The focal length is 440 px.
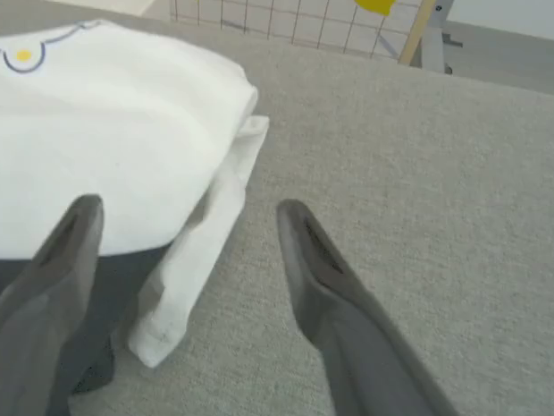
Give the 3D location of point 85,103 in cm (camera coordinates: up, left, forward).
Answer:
(3.9, 7.2, 15.4)

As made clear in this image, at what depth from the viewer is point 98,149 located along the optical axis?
5.74 inches

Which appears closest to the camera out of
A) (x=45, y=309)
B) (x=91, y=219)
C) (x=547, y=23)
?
(x=45, y=309)

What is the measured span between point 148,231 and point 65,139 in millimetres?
44

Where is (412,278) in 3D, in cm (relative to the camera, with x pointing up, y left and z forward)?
(-3.1, -5.8, 21.9)

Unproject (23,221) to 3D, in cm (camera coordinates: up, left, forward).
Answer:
(-0.5, 7.7, 12.3)

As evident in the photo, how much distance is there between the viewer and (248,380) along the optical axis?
17.8 centimetres

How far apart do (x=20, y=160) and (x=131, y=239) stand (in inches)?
1.83

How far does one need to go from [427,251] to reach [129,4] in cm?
73.5

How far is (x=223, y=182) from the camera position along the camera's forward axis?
0.615 ft

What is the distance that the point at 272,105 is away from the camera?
285 mm

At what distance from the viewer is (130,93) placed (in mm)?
165

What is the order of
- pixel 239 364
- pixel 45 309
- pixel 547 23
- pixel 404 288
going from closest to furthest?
pixel 45 309, pixel 239 364, pixel 404 288, pixel 547 23

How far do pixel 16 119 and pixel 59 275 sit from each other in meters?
0.084

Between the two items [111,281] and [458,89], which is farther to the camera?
[458,89]

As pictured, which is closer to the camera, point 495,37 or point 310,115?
point 310,115

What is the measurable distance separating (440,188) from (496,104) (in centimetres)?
10.7

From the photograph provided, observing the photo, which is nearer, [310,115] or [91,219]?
[91,219]

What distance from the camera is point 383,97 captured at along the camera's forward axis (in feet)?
1.018

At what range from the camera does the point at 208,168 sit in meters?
0.173

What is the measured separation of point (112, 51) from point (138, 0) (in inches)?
27.79

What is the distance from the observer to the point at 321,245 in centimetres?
9.6

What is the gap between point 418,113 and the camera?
304 millimetres
